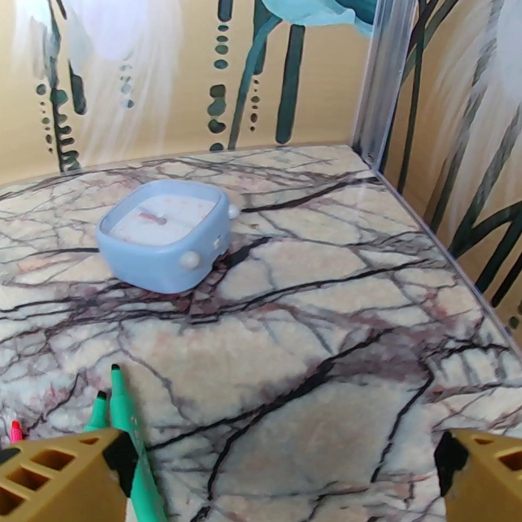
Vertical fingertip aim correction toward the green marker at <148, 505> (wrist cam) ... down
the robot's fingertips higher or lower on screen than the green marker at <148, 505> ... higher
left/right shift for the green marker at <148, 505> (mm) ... 71 to the left
